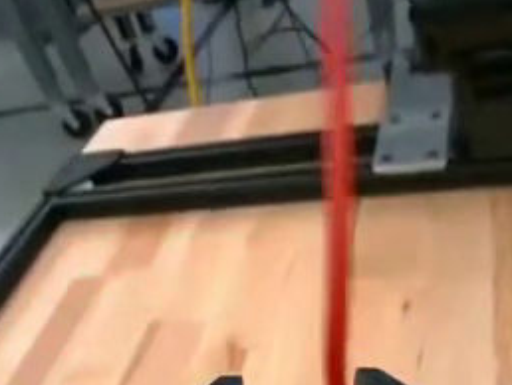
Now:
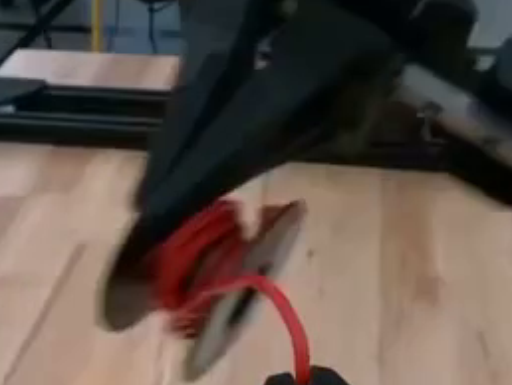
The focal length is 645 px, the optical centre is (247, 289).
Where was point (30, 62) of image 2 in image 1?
[116, 132]
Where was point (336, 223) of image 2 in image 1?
[437, 263]
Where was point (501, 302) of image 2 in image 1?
out of view
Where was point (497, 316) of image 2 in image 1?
out of view
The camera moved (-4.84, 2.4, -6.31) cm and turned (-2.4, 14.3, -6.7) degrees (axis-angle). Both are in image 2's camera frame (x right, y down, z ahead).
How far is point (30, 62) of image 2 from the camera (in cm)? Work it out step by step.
In image 1: (116, 132)
Lens distortion: small
Without the rotation = (116, 132) rotated by (2.4, -14.3, 6.7) degrees = (-43, 63)
Parallax in x = -43 - 30 = -73 px
Pixels from centre = -43 - 247 = -290 px
Depth = (focal length * move right - pixels from centre * move ahead) / parallax = (645 * (-4.84) - (-290) * (-6.31)) / (-73) = (-3121.8 - 1829.9) / (-73) = -4951.7 / (-73) = 67.8 cm
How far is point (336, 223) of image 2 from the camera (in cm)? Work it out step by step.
In image 1: (437, 263)
Lens distortion: small
Without the rotation = (437, 263) rotated by (2.4, -14.3, 6.7) degrees = (275, 250)
Parallax in x = 275 - 336 = -61 px
Pixels from centre = 275 - 247 = 28 px
Depth = (focal length * move right - pixels from centre * move ahead) / parallax = (645 * (-4.84) - 28 * (-6.31)) / (-61) = (-3121.8 - (-176.68)) / (-61) = -2945.12 / (-61) = 48.3 cm
